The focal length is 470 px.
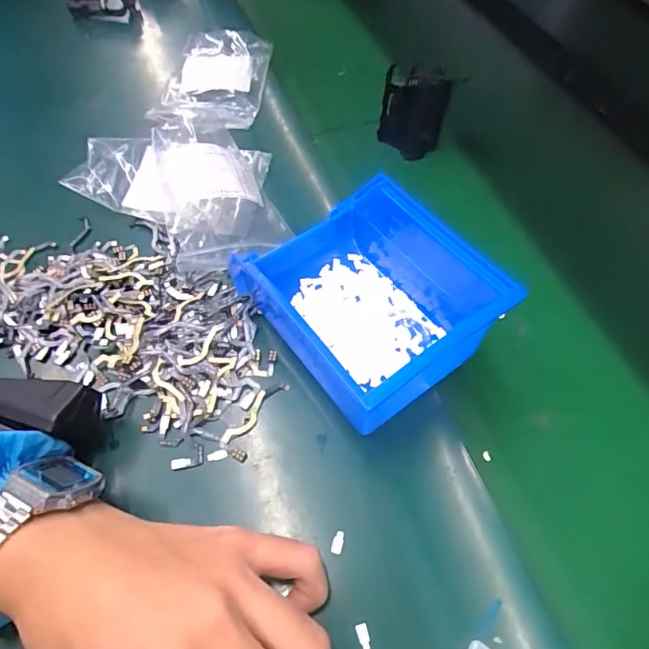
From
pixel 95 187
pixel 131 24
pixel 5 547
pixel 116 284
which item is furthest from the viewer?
pixel 131 24

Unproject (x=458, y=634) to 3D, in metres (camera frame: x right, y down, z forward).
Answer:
(0.063, 0.147, 0.221)

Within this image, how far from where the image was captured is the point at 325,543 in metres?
0.244

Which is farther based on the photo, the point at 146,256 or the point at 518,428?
the point at 146,256

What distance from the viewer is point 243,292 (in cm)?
31.9

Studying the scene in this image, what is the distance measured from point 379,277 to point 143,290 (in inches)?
6.58

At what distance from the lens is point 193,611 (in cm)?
16.7

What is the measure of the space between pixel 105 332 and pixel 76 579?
169 mm

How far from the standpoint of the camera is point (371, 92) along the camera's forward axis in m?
0.528

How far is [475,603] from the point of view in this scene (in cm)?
22.7

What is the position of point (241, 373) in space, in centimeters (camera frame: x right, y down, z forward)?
(-5.3, 3.1, 29.6)

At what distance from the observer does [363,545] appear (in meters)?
0.243

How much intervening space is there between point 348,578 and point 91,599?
0.393 feet

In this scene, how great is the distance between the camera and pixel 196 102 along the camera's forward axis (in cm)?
45.7

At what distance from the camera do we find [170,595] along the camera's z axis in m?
0.172

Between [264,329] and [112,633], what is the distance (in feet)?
0.615

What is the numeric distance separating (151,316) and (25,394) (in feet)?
0.283

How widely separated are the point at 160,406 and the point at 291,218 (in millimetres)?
191

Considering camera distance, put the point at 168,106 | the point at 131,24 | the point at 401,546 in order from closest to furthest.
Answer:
1. the point at 401,546
2. the point at 168,106
3. the point at 131,24

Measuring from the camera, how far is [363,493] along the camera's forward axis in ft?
0.843

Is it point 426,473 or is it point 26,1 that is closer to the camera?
point 426,473

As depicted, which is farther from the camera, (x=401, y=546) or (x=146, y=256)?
(x=146, y=256)

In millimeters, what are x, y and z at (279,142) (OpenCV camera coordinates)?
(-41, -166, 424)
